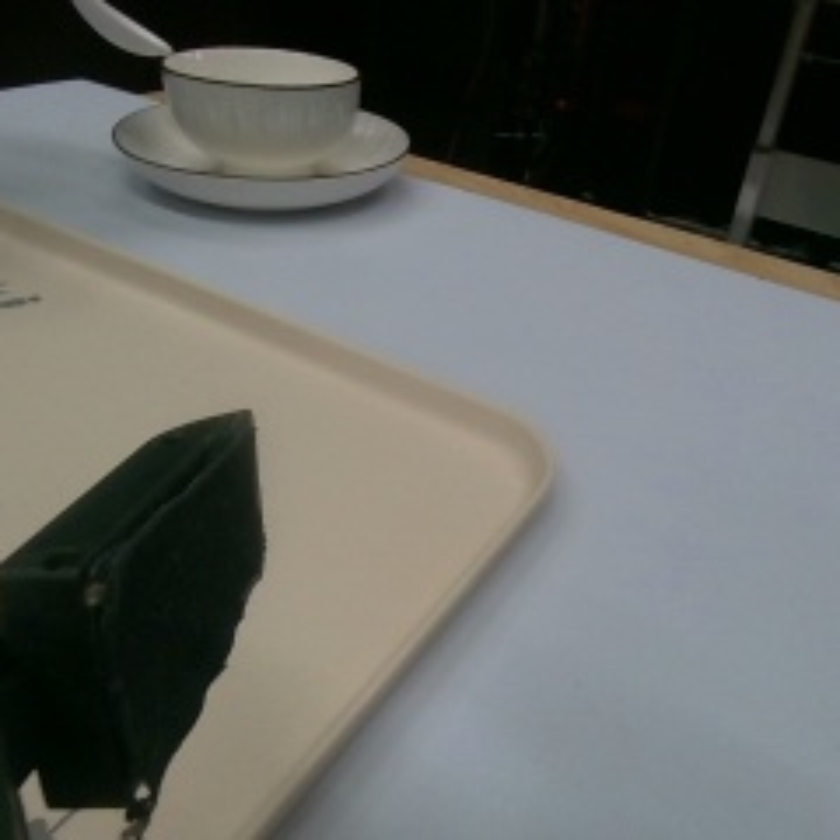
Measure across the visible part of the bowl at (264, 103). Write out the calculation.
Real span ~ 10.2 cm
Edge pixels: (173, 110), (355, 110)
Apparent span = 355 - 173 = 182 px
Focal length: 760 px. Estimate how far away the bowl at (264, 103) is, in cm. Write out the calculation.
Depth = focal length * real span / apparent span = 760 * 10.2 / 182 = 42.6 cm
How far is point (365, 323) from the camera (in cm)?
35.6
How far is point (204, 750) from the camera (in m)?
0.18
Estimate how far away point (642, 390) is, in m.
0.33
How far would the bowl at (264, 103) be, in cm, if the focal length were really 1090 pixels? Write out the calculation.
Depth = focal length * real span / apparent span = 1090 * 10.2 / 182 = 61.1 cm
